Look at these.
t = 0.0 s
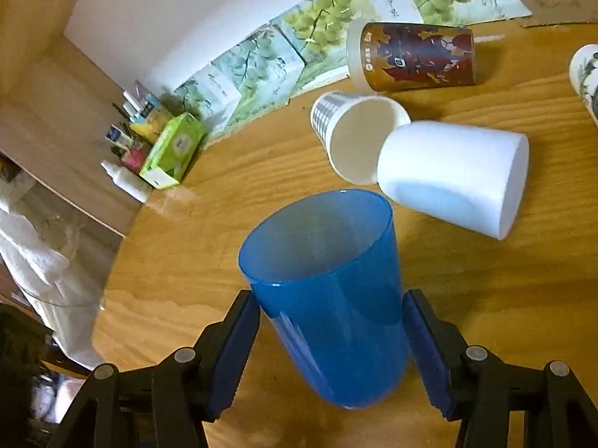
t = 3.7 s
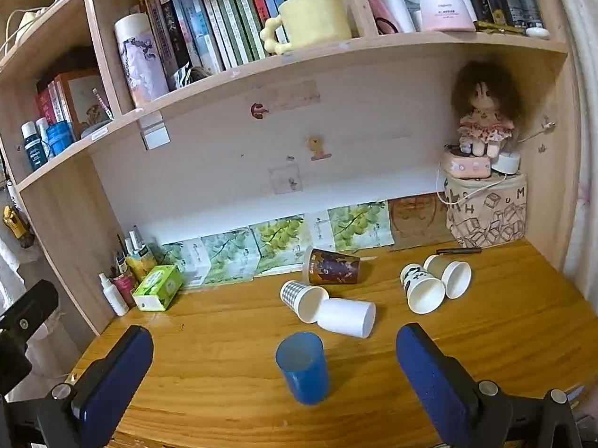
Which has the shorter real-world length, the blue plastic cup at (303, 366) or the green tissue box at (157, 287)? blue plastic cup
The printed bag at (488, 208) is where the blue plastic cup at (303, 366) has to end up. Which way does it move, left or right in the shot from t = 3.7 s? right
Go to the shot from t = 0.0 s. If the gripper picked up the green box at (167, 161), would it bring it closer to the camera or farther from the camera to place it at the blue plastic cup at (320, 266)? closer
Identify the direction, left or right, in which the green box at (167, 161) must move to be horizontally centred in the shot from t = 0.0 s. right
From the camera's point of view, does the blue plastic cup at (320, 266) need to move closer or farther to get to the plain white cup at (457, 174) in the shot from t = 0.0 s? farther
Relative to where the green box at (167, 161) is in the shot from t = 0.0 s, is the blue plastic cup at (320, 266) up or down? down
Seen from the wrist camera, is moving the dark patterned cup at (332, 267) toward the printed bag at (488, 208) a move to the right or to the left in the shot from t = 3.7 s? right
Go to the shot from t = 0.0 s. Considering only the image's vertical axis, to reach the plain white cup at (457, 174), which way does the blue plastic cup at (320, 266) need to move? up
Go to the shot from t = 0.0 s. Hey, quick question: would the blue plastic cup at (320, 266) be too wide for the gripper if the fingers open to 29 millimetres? Yes.
